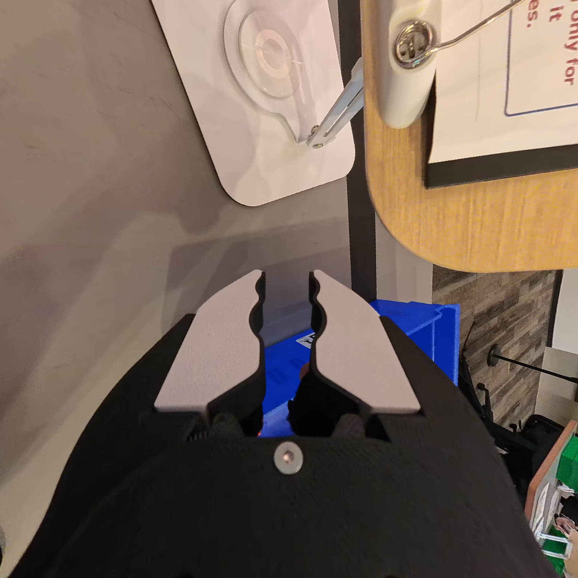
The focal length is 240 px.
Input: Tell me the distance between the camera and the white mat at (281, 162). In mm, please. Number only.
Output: 240
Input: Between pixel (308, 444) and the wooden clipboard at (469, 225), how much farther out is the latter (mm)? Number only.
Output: 47
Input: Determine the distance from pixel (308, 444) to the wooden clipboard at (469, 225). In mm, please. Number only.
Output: 102
